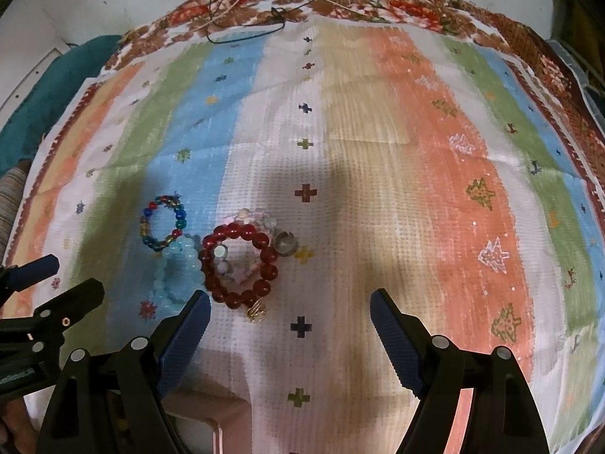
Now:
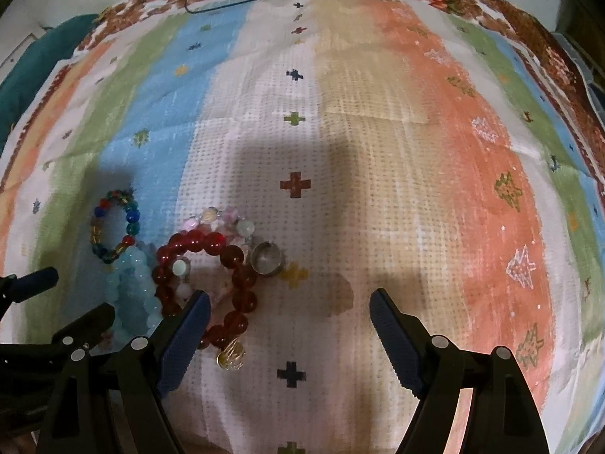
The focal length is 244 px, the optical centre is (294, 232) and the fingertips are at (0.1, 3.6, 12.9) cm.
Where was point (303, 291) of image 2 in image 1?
[310, 265]
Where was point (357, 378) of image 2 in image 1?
[350, 330]
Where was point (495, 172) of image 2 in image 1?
[468, 179]
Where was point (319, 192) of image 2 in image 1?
[323, 197]
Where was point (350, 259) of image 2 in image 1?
[344, 243]
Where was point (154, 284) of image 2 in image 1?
[200, 262]
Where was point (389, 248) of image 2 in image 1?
[373, 237]
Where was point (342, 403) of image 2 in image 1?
[339, 351]
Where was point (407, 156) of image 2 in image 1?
[390, 170]
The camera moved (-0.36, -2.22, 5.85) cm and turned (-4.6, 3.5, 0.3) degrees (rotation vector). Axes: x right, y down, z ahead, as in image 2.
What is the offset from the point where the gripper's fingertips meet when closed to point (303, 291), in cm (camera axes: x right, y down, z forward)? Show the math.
Match in image 1: (310, 265)
Lens distortion: small
Without the rotation = (310, 265) rotated by (4.6, -3.5, -0.3) degrees = (295, 245)
Parallax in y = 245 − 291 = -46 px
Pixels from centre = 245 − 232 = 13 px
Depth = (focal length × move down − pixels from centre × move ahead) ÷ parallax = (244 × (-2.22) − 13 × 5.85) ÷ (-46) = (-541.68 − 76.05) ÷ (-46) = -617.73 ÷ (-46) = 13.4 cm
Right of the camera = (x − centre x) × depth ÷ focal length = (303 − 294) × 13.4 ÷ 244 = 0.5 cm
Down from the camera = (y − centre y) × depth ÷ focal length = (291 − 232) × 13.4 ÷ 244 = 3.2 cm
Offset = (right, down, depth) − fingertips = (0.5, 3.2, 13.4) − (0.1, 3.6, 12.9) = (0.4, -0.4, 0.5) cm
Is that point where the fingertips would close? maybe
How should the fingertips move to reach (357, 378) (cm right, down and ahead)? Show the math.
Match in image 1: (350, 330)
Lens distortion: too large to triangulate
Estimated depth ≈ 11.5 cm
Right of the camera ≈ 3.5 cm
Down from the camera ≈ 8.2 cm
Offset = (right, down, depth) − fingertips = (3.5, 8.2, 11.5) − (0.1, 3.6, 12.9) = (3.4, 4.6, -1.4) cm
Is that point where the fingertips would close? no
